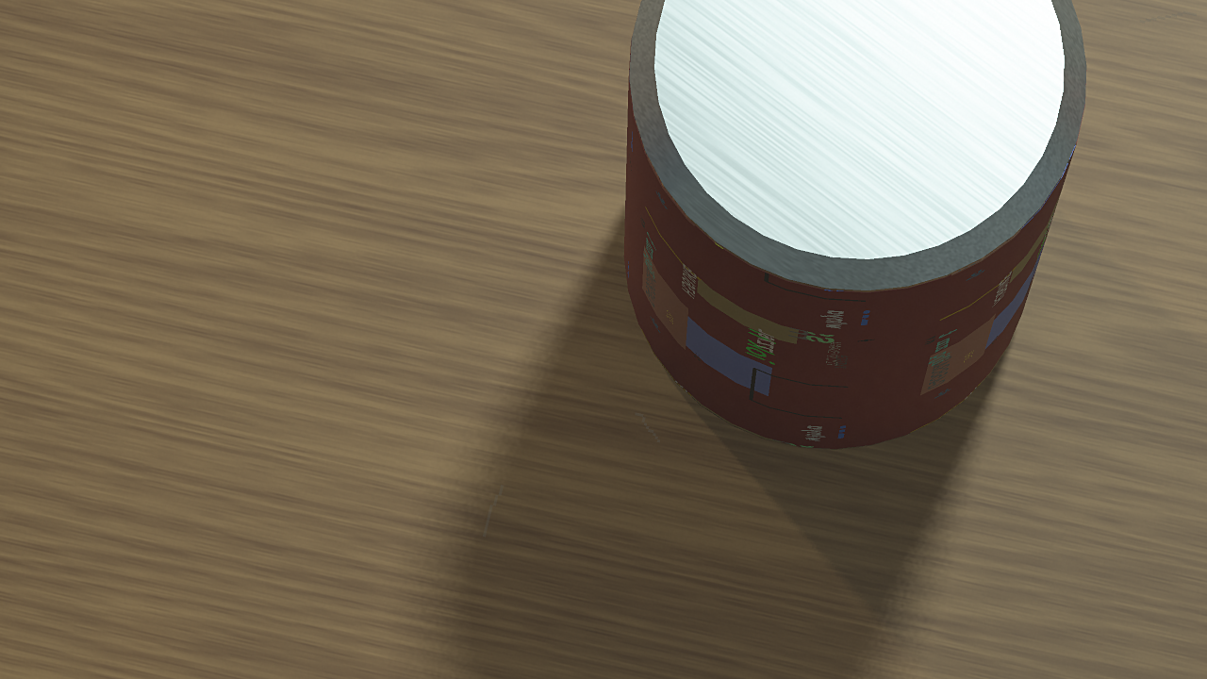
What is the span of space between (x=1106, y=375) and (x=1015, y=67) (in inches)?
4.53

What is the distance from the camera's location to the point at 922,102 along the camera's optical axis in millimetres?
758

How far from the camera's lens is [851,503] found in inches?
33.61

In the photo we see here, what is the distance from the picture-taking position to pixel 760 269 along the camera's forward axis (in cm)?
75.6

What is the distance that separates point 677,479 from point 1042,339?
0.235 feet

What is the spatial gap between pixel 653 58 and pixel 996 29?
0.182 ft

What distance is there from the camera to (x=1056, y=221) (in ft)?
2.85

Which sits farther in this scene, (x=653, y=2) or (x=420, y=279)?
(x=420, y=279)

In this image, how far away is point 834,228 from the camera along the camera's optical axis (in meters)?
0.75

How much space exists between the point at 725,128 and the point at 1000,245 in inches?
1.89

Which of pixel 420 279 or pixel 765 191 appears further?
pixel 420 279

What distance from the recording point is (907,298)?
761 mm

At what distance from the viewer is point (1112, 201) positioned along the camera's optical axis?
869 mm

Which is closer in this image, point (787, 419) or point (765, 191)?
point (765, 191)

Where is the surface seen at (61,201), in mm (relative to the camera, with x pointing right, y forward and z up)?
(-100, 869, 25)

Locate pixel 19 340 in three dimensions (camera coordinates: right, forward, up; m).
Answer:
(-0.106, 0.861, 0.000)

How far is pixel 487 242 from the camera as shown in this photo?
0.87 metres

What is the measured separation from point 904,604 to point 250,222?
13.9 centimetres

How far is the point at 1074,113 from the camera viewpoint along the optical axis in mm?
761

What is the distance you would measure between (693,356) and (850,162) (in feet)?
0.27

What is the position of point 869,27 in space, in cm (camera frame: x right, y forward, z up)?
(4.3, 76.2, 5.0)
